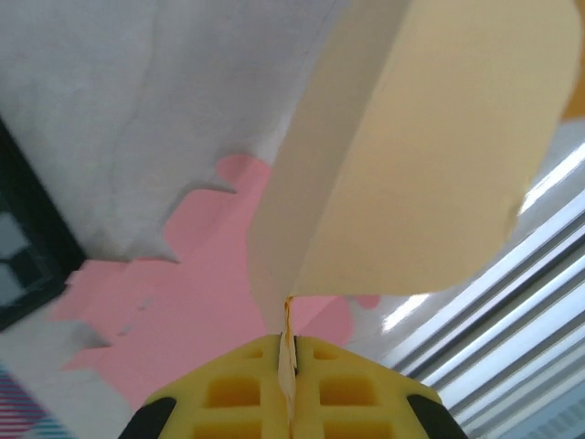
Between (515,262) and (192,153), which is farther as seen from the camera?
(192,153)

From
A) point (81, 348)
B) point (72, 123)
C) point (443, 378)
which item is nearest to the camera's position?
point (443, 378)

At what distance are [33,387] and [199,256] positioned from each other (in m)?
0.31

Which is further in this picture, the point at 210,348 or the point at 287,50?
the point at 210,348

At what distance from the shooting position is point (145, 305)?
402 millimetres

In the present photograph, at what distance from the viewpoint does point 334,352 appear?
7.9 cm

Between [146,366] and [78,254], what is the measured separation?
0.15m

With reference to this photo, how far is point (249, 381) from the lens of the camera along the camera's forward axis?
0.07m

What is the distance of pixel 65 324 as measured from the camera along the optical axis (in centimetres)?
43.0

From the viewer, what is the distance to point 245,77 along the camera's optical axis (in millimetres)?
337

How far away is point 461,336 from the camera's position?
339 mm

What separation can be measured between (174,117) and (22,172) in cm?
18.6

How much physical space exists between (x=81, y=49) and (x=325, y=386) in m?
0.42

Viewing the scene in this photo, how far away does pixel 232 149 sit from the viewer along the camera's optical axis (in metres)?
0.35

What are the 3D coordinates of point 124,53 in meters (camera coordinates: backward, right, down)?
(-0.356, -0.163, -0.168)

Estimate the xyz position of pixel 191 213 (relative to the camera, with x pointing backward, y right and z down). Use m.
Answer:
(-0.367, -0.098, -0.007)

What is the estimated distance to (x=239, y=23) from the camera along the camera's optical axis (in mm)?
329
